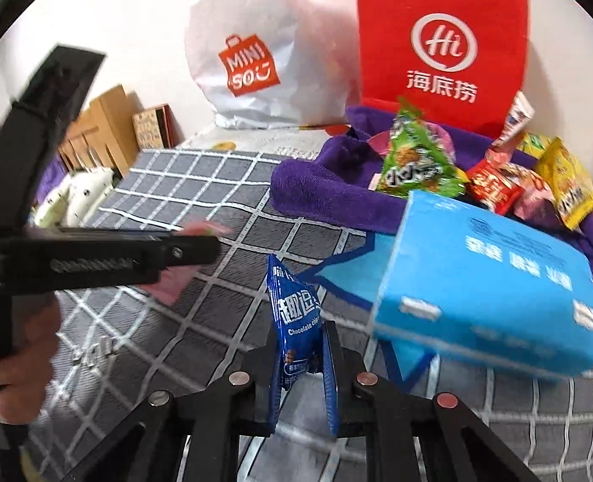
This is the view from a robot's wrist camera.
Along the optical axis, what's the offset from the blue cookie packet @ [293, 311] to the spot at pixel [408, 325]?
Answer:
~20 mm
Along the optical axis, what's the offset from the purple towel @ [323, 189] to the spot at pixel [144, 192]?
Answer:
~101 mm
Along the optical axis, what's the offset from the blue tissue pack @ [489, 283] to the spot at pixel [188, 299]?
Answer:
~82 mm
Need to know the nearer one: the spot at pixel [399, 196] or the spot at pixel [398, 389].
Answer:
The spot at pixel [398, 389]
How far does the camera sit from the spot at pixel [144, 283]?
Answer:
~92 mm
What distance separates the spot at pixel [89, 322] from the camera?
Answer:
~171 mm
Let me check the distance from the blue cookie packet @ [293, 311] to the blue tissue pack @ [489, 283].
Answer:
~95 mm
